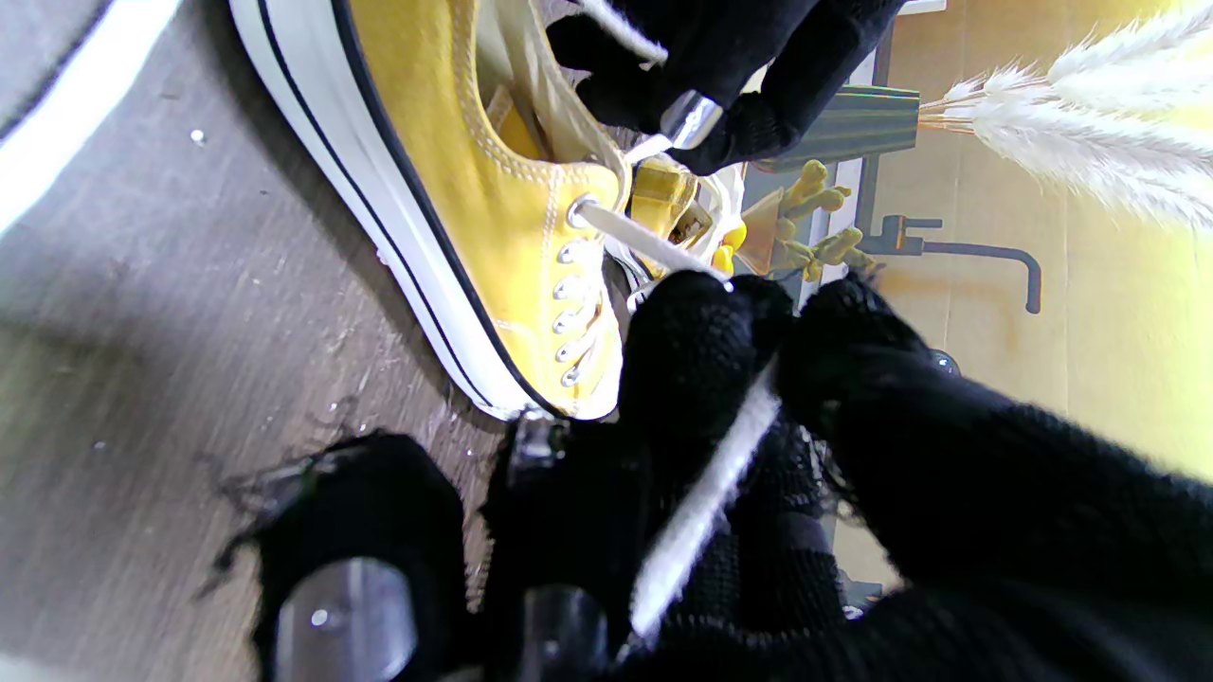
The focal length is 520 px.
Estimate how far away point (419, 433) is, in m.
0.209
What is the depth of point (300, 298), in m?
0.144
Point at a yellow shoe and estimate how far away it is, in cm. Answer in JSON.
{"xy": [385, 72], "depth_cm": 12.8}
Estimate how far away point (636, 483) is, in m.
0.070
